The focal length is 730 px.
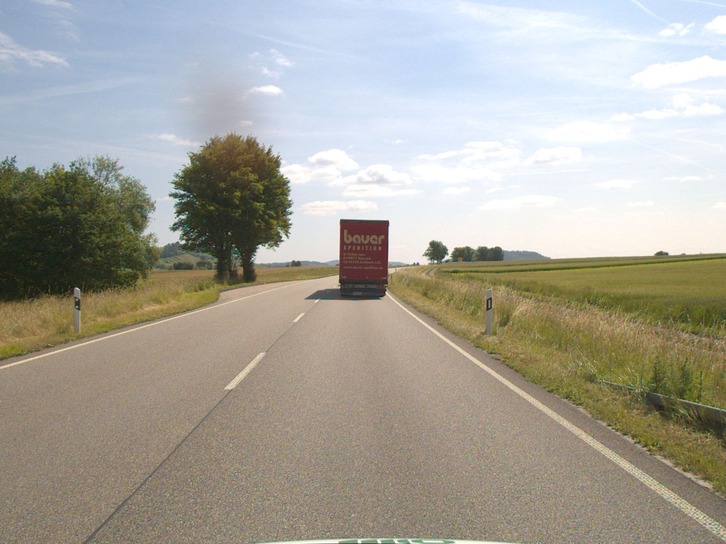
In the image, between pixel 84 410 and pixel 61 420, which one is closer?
pixel 61 420

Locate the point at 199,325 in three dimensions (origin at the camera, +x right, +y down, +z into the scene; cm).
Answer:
(-442, 138, 1983)

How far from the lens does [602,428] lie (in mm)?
7288

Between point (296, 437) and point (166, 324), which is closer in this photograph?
point (296, 437)

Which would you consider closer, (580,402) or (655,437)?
(655,437)

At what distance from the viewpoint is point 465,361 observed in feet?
41.6

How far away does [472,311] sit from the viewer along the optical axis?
89.8 feet

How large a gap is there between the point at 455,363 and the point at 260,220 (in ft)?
177

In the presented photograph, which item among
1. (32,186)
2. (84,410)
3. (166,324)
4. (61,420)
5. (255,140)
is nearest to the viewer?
(61,420)

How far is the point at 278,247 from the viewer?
256ft

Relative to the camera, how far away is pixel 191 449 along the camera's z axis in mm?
6223

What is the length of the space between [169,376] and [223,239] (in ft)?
180

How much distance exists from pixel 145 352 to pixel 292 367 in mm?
3446

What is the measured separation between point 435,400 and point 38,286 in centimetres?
6023

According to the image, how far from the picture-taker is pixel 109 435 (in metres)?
6.72

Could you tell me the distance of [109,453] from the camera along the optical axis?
6.09 m

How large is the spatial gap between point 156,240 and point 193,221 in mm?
17194

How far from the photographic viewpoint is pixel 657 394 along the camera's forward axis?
800 centimetres

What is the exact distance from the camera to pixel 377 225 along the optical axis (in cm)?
3740

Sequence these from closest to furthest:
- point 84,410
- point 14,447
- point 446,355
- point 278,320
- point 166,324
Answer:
point 14,447
point 84,410
point 446,355
point 166,324
point 278,320

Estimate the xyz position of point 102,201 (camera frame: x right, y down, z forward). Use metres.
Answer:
(-21.45, -5.51, 60.20)

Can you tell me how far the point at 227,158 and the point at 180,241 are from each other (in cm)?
1089

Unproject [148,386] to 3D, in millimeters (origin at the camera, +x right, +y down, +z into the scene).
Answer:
(-2804, 1425, 9578)
